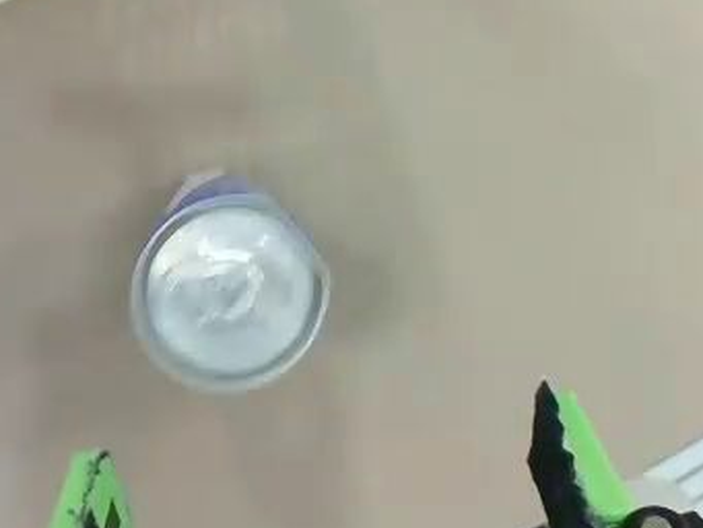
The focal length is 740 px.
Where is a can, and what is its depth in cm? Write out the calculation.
Location: (231, 281)
Edges: (179, 380), (279, 206)
Span in the image = √((279 − 179)² + (380 − 206)²) = 201 px
Actual span ≈ 5.6 cm
Depth = focal length × actual span / span in the image = 740 × 5.6 / 201 = 20.6 cm
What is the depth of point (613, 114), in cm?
35.1
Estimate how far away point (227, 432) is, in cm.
34.3
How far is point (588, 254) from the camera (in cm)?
35.9
